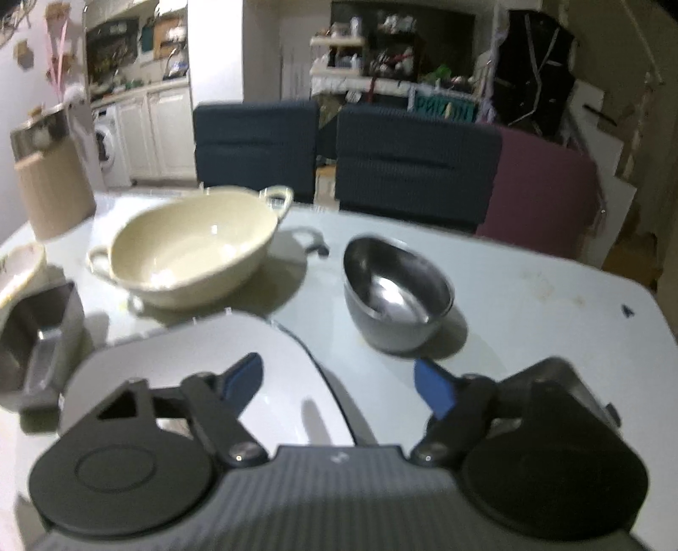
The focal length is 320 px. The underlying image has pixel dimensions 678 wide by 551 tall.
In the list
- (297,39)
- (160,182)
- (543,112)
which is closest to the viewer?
(543,112)

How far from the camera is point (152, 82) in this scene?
2129mm

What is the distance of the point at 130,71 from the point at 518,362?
3722mm

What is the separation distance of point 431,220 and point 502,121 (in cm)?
117.7

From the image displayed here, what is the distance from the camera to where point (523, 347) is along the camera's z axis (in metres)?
0.28

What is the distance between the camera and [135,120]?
2.05 metres

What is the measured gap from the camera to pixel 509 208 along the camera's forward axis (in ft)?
4.84

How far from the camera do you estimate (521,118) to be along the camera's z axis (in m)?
1.33

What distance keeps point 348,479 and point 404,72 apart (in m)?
2.08

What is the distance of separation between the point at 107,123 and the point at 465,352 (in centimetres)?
341.5

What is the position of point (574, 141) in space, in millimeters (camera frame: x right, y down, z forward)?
(1401, -879, 1317)

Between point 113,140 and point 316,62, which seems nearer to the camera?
point 316,62

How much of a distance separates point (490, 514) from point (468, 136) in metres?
0.77

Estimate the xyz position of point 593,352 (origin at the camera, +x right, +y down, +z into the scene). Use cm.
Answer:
(29.5, 7.2, 27.0)

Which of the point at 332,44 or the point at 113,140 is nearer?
the point at 332,44

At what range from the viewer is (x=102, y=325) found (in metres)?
0.28

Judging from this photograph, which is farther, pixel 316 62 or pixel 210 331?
pixel 316 62

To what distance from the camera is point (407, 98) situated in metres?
1.58

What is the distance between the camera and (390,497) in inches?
1.75

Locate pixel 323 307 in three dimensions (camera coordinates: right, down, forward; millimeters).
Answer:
(-15, 18, 316)

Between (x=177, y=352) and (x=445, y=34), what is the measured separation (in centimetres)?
230.6

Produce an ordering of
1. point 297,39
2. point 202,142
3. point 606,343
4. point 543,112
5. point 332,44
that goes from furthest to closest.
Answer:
point 297,39 > point 332,44 > point 543,112 > point 202,142 > point 606,343

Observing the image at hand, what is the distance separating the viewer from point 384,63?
60.66 inches
